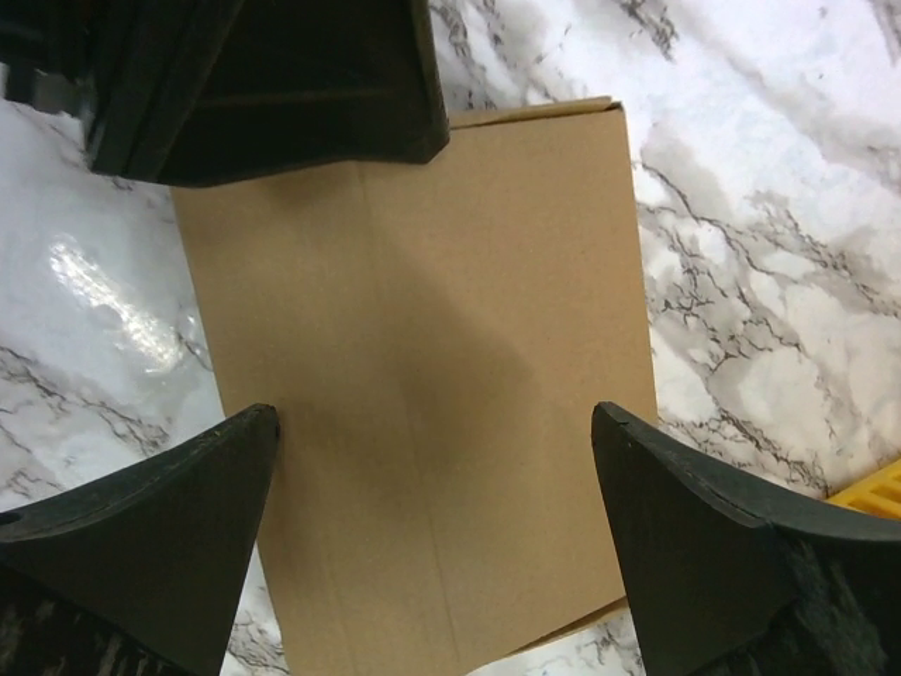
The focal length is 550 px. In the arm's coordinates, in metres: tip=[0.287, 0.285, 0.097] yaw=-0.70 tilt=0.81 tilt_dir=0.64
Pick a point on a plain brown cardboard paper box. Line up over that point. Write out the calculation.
Plain brown cardboard paper box: pixel (437, 317)
Spot straight below the gripper: (420, 401)
Offset right in the picture ≈ 0.005 m
Offset up in the picture ≈ 0.025 m
Picture right, in the arm's axes = (cos(yaw), sin(yaw)) = (cos(-0.70), sin(-0.70)) = (0.765, -0.644)
Picture up, in the arm's axes = (-sin(yaw), cos(yaw)) = (0.644, 0.765)
Move = offset right × picture right + offset up × picture up = 0.005 × (0.765, -0.644) + 0.025 × (0.644, 0.765) = (0.020, 0.016) m
Goal = tip + move = (0.287, 0.285) + (0.020, 0.016) = (0.307, 0.301) m
Distance to move = √(0.020² + 0.016²) = 0.026 m
Lined up already (within 0.02 m)? 0.026 ≥ 0.02, so no
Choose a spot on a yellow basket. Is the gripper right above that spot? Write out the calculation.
Yellow basket: pixel (874, 496)
Spot straight below the gripper: (420, 401)
Offset right in the picture ≈ 0.221 m
Offset up in the picture ≈ -0.066 m
Picture right, in the arm's axes = (cos(yaw), sin(yaw)) = (cos(-0.70), sin(-0.70)) = (0.765, -0.644)
Picture up, in the arm's axes = (-sin(yaw), cos(yaw)) = (0.644, 0.765)
Move = offset right × picture right + offset up × picture up = 0.221 × (0.765, -0.644) + (-0.066) × (0.644, 0.765) = (0.127, -0.193) m
Goal = tip + move = (0.287, 0.285) + (0.127, -0.193) = (0.414, 0.092) m
Distance to move = √(0.127² + (-0.193)²) = 0.231 m
Lined up (within 0.02 m)? 0.231 ≥ 0.02, so no
